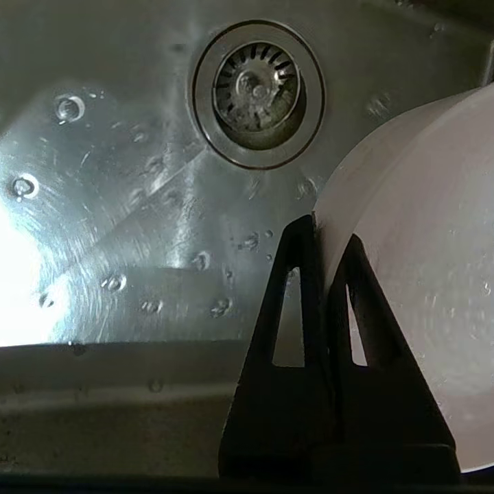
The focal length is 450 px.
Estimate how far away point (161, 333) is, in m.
0.400
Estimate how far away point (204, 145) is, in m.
0.371
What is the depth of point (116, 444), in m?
0.332
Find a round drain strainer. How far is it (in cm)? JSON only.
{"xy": [257, 84], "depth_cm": 37.1}
